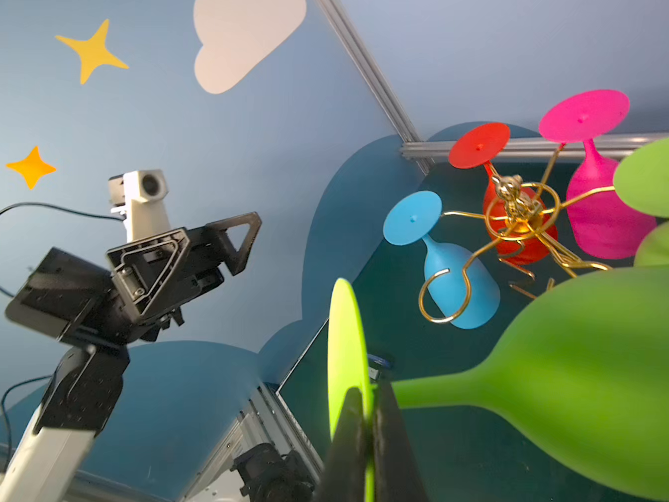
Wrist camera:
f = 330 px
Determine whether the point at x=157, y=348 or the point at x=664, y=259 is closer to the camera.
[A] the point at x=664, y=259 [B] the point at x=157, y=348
A
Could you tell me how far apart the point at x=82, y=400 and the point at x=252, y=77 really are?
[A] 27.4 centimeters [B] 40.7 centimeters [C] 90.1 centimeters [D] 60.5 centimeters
D
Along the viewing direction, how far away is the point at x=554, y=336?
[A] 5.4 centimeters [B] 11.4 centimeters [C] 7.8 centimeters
B
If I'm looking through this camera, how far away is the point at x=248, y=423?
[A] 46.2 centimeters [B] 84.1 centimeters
B
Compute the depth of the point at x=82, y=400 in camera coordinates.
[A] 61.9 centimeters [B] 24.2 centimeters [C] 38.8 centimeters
C
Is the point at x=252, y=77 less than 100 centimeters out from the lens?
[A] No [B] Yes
B
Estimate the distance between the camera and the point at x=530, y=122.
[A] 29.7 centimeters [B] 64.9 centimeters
B
